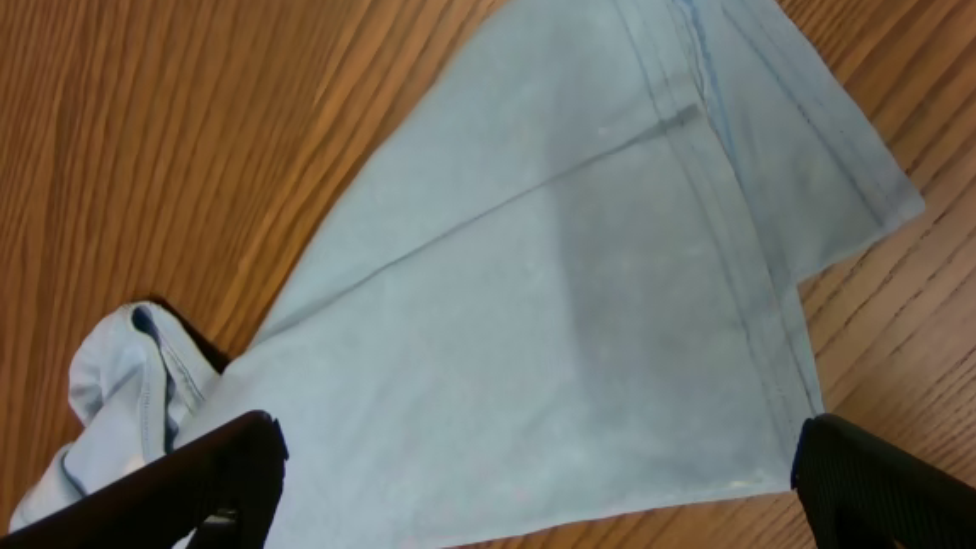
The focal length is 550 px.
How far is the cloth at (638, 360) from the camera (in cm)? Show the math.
True size ≈ 22.5 cm
Edges: (383, 146), (788, 486)
Apparent size = √((788 − 383)² + (486 − 146)²) = 529 px
Depth = focal length × true size / apparent size = 550 × 22.5 / 529 = 23.4 cm
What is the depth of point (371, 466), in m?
0.283
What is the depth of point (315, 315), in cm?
26.7
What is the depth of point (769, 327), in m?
0.217
